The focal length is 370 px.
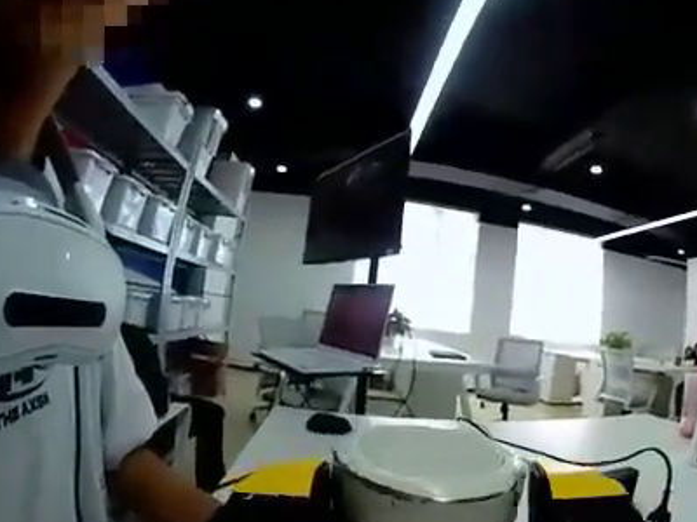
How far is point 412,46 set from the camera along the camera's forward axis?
2437 mm

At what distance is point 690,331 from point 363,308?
6035 mm

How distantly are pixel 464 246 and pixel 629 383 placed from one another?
9.667 ft

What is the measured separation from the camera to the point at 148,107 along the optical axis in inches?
68.51

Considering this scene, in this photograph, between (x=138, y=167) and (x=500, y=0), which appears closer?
(x=500, y=0)

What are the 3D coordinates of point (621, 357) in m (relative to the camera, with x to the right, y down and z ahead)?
(2.515, 0.875, 2.646)

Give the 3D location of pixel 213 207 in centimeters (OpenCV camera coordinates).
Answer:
(-122.7, -48.8, 313.5)

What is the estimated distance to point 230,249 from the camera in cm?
344.9

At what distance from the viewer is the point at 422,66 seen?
8.690 ft

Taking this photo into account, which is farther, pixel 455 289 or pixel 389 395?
pixel 455 289

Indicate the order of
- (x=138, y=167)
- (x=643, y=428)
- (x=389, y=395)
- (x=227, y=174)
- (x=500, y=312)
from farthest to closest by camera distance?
(x=500, y=312) → (x=227, y=174) → (x=389, y=395) → (x=138, y=167) → (x=643, y=428)

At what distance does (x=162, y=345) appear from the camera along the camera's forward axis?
6.538 feet

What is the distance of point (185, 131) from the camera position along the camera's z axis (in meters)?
2.33

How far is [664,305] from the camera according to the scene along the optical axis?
14.393ft

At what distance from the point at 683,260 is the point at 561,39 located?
538.1cm

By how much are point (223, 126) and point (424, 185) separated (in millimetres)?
3173

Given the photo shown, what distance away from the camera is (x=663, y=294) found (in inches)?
174.60

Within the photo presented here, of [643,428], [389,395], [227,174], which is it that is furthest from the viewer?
[227,174]

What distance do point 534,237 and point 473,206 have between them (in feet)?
3.48

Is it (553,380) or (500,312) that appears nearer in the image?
(553,380)

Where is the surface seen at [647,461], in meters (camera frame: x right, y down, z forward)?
(0.590, 0.407, 0.474)

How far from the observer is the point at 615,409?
2555 millimetres

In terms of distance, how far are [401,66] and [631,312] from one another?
495.6 centimetres
